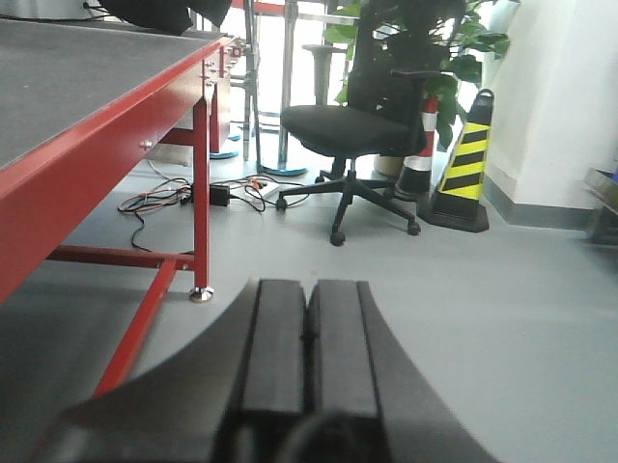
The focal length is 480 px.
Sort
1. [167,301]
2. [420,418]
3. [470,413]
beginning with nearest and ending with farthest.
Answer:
[420,418] < [470,413] < [167,301]

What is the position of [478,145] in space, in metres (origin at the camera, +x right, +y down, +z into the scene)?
(0.778, -0.276, 2.089)

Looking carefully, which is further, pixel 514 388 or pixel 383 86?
pixel 383 86

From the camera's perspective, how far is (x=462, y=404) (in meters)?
1.24

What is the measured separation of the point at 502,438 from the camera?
3.786 feet

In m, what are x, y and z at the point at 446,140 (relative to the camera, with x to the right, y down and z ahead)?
(0.753, -0.350, 2.456)

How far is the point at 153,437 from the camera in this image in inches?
2.37

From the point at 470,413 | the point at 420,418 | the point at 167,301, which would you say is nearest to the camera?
the point at 420,418

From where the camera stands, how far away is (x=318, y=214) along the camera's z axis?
86.48 inches

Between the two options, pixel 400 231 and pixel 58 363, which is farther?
pixel 400 231

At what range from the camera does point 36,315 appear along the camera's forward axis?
4.619 ft

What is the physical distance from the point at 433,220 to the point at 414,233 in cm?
17.0

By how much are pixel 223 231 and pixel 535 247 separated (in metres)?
1.34

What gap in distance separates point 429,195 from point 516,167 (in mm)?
416

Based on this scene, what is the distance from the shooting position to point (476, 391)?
128.5cm

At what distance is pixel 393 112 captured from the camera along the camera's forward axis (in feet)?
7.05

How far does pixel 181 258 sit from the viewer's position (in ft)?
4.93

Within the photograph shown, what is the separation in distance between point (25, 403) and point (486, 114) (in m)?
1.91

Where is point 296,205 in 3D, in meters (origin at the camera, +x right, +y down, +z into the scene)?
(-0.012, -0.013, 2.268)

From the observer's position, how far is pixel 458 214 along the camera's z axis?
2219 mm

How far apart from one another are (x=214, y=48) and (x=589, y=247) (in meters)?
1.81

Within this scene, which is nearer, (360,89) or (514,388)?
(514,388)

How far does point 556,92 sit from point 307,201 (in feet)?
3.83
